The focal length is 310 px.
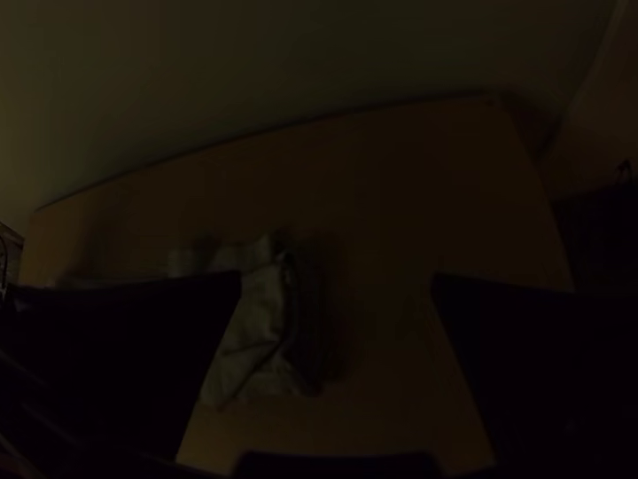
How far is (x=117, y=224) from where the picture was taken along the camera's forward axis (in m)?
0.48

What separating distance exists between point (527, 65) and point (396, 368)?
51.6 centimetres

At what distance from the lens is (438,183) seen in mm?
367

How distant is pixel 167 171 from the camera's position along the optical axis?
48.4 centimetres

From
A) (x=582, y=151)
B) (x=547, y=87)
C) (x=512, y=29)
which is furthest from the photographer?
(x=582, y=151)

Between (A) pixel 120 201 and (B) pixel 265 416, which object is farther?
(A) pixel 120 201

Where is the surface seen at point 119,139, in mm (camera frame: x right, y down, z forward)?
(-374, -170, 453)

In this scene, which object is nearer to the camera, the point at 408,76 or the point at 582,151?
the point at 408,76

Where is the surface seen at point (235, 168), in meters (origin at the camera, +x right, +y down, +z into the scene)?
(-0.130, -0.106, 0.447)

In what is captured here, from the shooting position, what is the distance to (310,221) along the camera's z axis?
392 mm

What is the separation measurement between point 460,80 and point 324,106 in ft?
0.76

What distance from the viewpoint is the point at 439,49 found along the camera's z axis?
35.1 cm

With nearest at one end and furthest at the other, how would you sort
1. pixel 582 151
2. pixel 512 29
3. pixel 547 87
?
pixel 512 29 → pixel 547 87 → pixel 582 151

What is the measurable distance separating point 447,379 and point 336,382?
0.409ft

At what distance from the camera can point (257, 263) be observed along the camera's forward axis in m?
0.39

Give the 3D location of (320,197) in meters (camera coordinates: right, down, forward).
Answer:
(0.002, -0.055, 0.399)

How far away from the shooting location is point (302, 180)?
414mm

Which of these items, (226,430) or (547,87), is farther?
(547,87)

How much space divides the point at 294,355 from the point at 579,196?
133.5 centimetres

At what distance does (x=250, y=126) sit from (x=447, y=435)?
1.739 feet

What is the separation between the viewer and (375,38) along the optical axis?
1.100 feet

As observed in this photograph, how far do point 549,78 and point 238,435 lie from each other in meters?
0.77

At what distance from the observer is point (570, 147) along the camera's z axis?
59.3 cm
